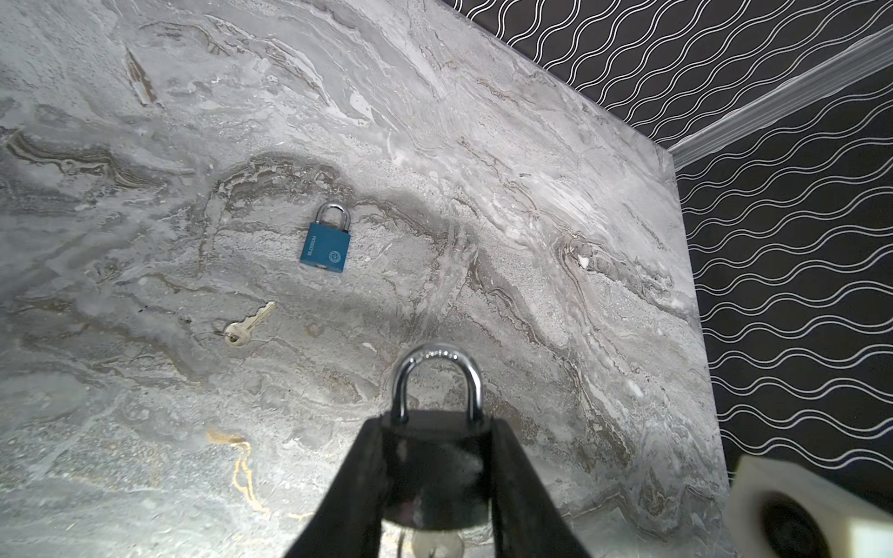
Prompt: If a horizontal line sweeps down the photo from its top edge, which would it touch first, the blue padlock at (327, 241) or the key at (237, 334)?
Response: the blue padlock

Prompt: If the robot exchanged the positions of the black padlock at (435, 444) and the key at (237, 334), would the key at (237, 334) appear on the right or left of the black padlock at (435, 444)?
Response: right

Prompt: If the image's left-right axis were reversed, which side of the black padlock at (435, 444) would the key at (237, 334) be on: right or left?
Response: right

